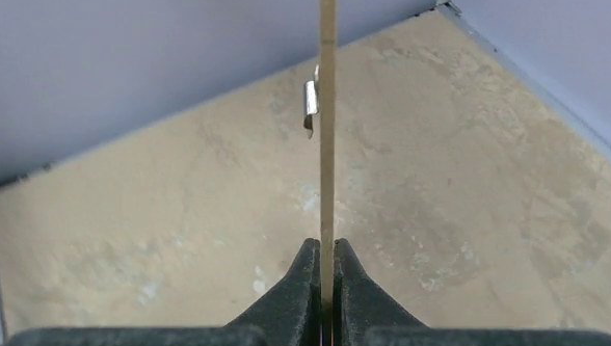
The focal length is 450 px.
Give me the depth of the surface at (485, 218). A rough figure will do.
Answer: 50 centimeters
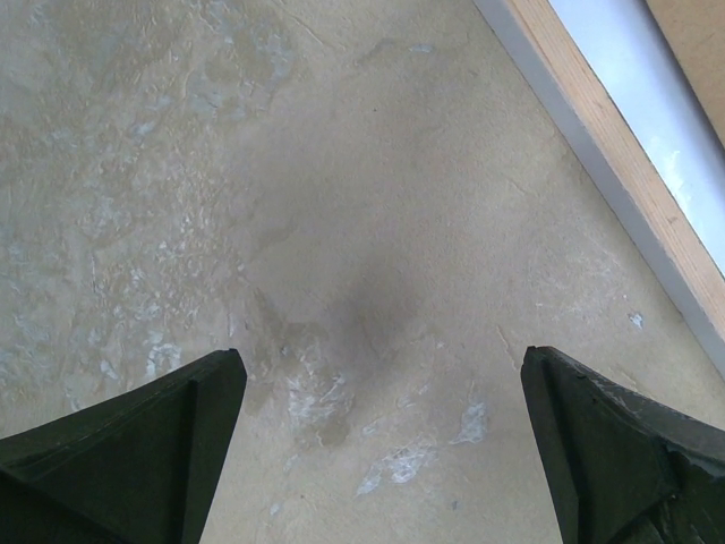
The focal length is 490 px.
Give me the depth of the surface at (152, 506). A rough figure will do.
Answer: 10 centimeters
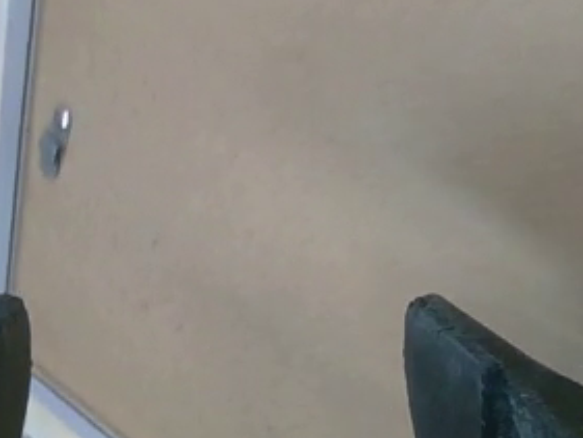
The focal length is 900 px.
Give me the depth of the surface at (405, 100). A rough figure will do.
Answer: 19 centimeters
